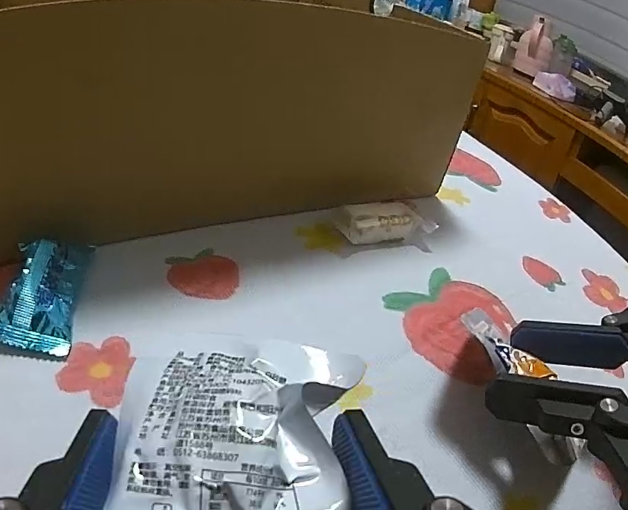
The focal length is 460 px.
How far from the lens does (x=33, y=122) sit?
154mm

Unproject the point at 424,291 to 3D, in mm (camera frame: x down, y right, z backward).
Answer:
(18, 60, -242)

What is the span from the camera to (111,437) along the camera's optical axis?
0.316 ft

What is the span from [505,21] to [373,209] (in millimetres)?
1890

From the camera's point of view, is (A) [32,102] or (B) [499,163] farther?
(B) [499,163]

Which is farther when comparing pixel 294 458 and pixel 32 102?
pixel 32 102

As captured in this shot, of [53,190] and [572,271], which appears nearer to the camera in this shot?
[53,190]

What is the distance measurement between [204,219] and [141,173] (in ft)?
0.159

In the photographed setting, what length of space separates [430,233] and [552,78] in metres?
1.316

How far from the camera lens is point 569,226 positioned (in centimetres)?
36.3

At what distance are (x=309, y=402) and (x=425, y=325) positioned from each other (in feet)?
0.390

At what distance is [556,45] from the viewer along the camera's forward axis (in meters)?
1.389

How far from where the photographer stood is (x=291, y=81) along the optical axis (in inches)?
8.16

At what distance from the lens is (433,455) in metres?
0.162

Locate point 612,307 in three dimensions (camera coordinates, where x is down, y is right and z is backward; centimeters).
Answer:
(3.1, 22.2, -28.5)

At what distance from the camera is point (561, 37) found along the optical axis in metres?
1.360

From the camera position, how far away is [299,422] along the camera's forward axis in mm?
107
